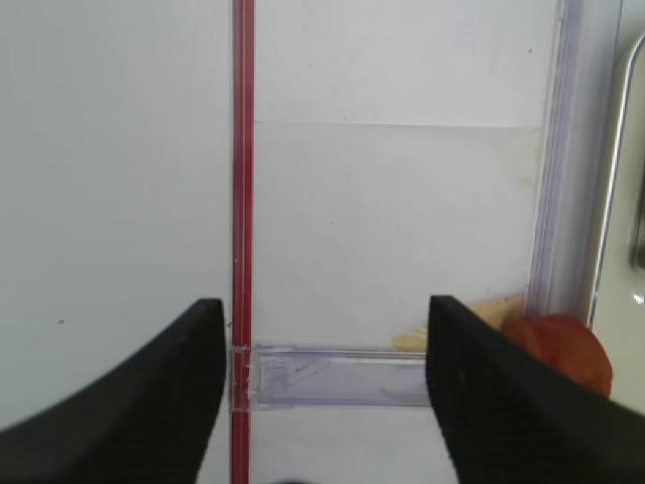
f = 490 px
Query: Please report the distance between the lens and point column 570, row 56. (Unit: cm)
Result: 25.2 cm
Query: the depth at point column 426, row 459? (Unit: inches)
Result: 11.7 in
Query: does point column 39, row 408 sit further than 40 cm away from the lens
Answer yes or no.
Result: No
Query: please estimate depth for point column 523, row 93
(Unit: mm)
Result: 255 mm
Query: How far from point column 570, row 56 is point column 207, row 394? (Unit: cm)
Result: 24.1 cm
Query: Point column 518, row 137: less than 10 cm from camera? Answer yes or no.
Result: No
